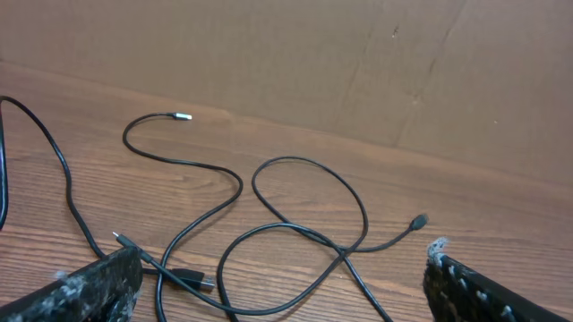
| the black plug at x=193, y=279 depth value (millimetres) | 252 |
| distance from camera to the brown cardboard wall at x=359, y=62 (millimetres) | 566 |
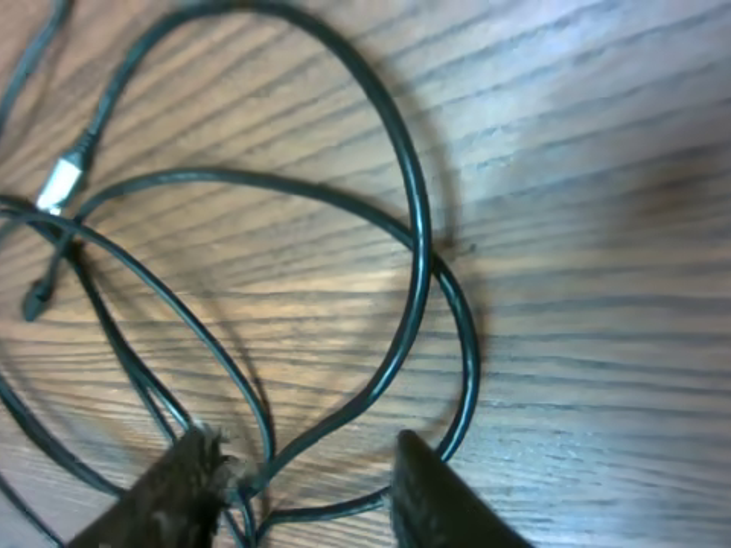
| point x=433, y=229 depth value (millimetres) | 145 |
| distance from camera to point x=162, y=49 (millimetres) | 165 |
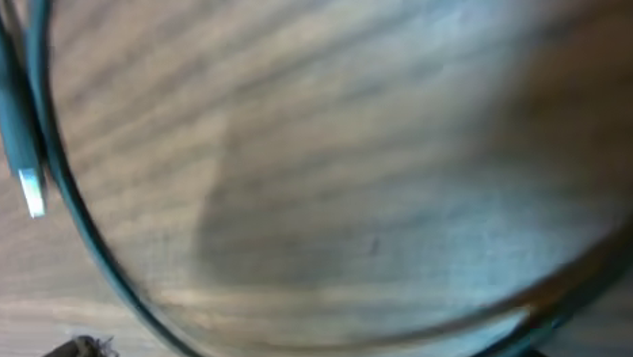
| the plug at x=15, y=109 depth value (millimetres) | 120 |
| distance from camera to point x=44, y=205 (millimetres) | 142 |
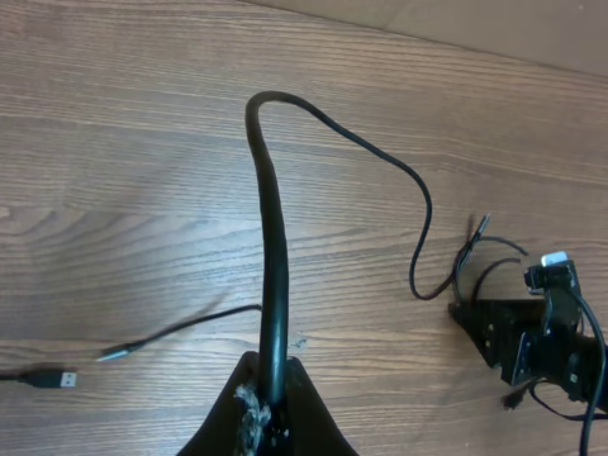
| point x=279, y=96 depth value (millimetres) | 470 |
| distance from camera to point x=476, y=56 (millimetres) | 584 |
